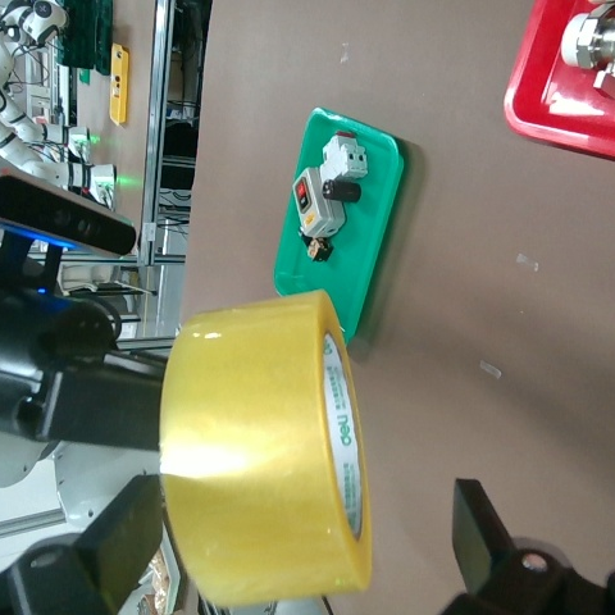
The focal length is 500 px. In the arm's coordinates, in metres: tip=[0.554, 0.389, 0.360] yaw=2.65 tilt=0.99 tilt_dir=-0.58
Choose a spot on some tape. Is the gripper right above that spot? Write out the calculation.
Tape: pixel (263, 455)
Where the gripper would land: (347, 480)
Offset right in the image ≈ 0.024 m (as if seen from straight overhead; perspective puts the point's pixel left of the landing spot)
Offset up in the image ≈ 0.024 m
Image right, in the arm's axes = (cos(yaw), sin(yaw)) = (cos(2.65), sin(2.65)) = (-0.882, 0.472)
Image up, in the arm's axes = (-sin(yaw), cos(yaw)) = (-0.472, -0.882)
Move = offset right × image right + offset up × image up = 0.024 × (-0.882, 0.472) + 0.024 × (-0.472, -0.882) = (-0.032, -0.010) m
New position = tip + move = (0.554, 0.389) + (-0.032, -0.010) = (0.522, 0.379) m
Length of the move = √((-0.032)² + (-0.010)²) = 0.034 m
Lined up (within 0.02 m)? 0.034 ≥ 0.02, so no
